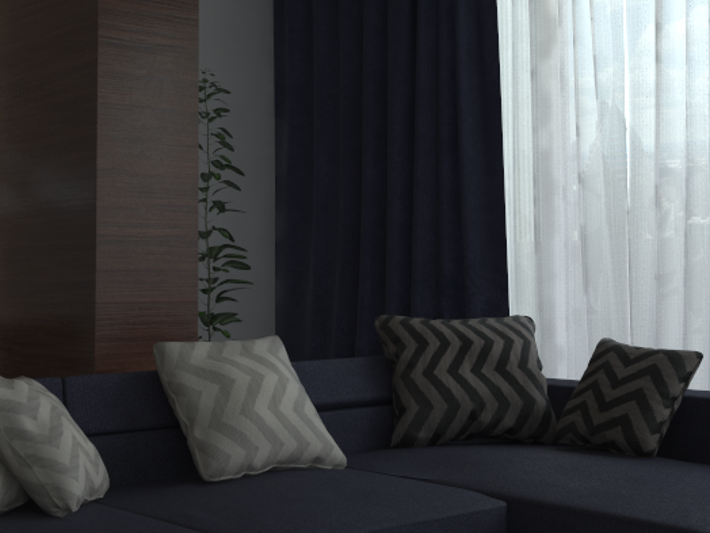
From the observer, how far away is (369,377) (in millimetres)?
4111

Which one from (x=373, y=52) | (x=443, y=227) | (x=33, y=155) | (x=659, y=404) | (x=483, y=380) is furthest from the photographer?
(x=373, y=52)

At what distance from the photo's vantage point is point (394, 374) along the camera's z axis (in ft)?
13.4

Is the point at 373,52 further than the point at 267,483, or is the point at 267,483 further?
the point at 373,52

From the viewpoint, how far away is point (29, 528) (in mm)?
2731

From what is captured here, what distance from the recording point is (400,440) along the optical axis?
3980 millimetres

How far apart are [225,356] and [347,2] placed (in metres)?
2.82

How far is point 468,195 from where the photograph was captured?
17.2ft

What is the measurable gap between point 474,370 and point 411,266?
159 cm

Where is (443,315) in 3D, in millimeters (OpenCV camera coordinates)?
(398, 216, 5379)

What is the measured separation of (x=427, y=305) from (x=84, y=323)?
5.38 ft

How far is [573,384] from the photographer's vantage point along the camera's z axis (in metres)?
4.14

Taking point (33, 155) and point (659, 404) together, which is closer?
point (659, 404)

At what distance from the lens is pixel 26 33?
4.94 meters

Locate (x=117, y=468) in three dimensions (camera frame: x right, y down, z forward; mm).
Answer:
(-667, 565, 3406)

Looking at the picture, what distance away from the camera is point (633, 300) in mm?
4697

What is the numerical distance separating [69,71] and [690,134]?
94.5 inches

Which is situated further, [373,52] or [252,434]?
[373,52]

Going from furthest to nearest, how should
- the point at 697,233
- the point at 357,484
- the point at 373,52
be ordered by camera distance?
1. the point at 373,52
2. the point at 697,233
3. the point at 357,484

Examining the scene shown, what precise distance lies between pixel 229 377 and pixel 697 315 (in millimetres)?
1952

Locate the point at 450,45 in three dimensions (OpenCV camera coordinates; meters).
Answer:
(0.43, -1.00, 5.38)

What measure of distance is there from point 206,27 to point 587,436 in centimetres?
322

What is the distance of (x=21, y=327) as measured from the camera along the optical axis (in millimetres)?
4941
